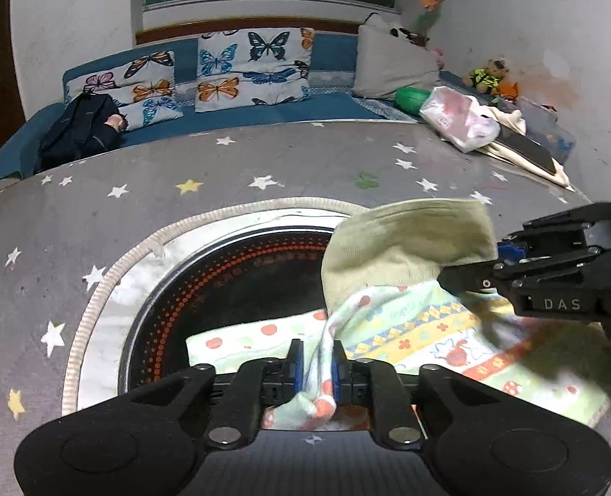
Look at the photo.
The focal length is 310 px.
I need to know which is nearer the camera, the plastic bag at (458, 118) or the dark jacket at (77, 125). The plastic bag.
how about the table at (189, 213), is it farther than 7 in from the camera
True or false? True.
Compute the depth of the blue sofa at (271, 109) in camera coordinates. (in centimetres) 137 cm.
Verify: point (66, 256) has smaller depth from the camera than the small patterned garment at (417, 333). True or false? False.
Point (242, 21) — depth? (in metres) 1.48 m.
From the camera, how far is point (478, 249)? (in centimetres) 18 cm.
